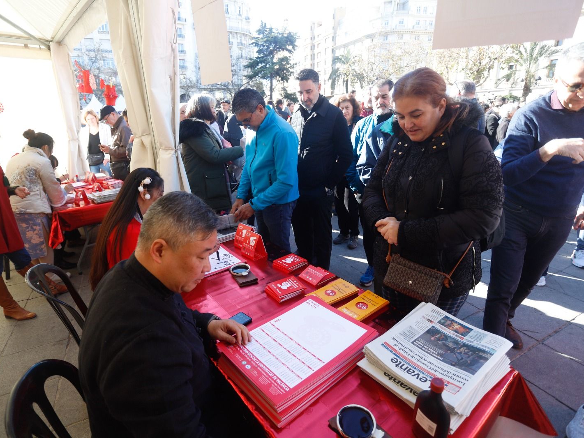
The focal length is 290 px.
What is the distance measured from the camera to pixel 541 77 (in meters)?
24.0

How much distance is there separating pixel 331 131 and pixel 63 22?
15.5 ft

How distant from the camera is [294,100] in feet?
83.8

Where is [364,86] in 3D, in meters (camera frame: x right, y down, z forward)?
(8.81, -16.21, 35.67)

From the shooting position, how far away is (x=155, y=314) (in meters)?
0.85

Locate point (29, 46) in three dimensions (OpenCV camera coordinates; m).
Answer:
(-4.67, -3.06, 5.06)

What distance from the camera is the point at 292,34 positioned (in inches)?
1031

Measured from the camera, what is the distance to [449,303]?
1.52 m

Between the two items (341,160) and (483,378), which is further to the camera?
(341,160)

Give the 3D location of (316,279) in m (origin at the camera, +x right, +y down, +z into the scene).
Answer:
(0.13, 0.33, 1.61)

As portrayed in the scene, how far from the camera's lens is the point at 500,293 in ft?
6.59

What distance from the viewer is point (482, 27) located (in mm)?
1147

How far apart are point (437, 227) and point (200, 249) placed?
1.02 m

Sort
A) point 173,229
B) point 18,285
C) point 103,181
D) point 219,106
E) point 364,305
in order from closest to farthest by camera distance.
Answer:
1. point 173,229
2. point 364,305
3. point 18,285
4. point 103,181
5. point 219,106

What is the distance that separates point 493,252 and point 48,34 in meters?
7.24

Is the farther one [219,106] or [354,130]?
[219,106]

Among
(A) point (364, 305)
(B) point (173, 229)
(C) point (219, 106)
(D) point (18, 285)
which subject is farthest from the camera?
(C) point (219, 106)

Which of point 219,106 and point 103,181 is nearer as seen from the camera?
point 103,181

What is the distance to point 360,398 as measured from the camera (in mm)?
963

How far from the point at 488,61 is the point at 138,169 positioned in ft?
77.4

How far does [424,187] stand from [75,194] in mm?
4191

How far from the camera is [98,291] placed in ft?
3.15

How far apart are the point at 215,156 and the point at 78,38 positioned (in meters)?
3.84
